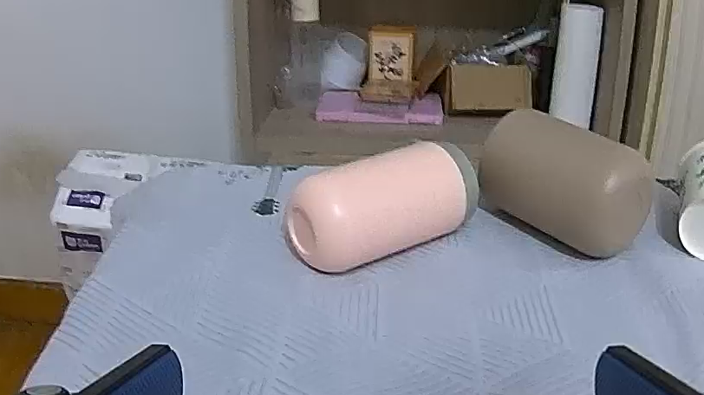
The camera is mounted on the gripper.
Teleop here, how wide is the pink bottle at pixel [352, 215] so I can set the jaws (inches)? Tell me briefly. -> The real width of the pink bottle at pixel [352, 215] is roughly 2.3 in.
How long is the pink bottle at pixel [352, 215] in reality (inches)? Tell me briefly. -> The estimate for the length of the pink bottle at pixel [352, 215] is 4.9 in.
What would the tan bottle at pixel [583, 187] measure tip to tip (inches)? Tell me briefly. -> At its longest, the tan bottle at pixel [583, 187] measures roughly 4.7 in.
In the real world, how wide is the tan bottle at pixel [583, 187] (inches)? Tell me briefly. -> The tan bottle at pixel [583, 187] is roughly 2.8 in across.
